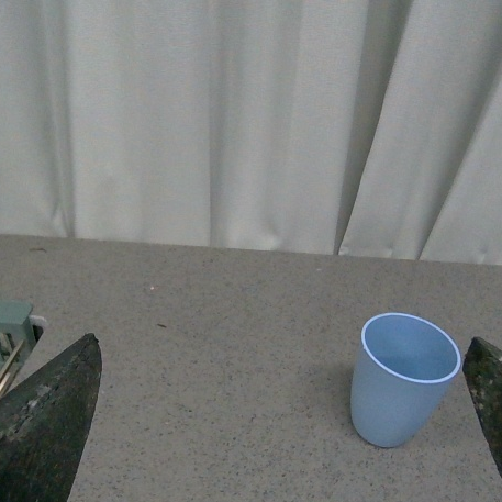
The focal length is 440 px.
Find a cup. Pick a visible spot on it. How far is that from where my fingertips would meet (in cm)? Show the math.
Where the fingertips would meet: at (282, 350), depth ≈ 10.2 cm
Cup: at (408, 363), depth ≈ 40.2 cm
Ahead = object depth − fingertip depth = 40.2 − 10.2 = 30.0 cm
Right of the fingertips ≈ 14.6 cm
Down from the fingertips ≈ 6.7 cm
Total distance = √(ahead² + right² + down²) = √(30.0² + 14.6² + 6.7²) = 34.0 cm
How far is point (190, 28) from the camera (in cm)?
50.6
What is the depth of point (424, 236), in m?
0.663
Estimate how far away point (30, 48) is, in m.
0.540
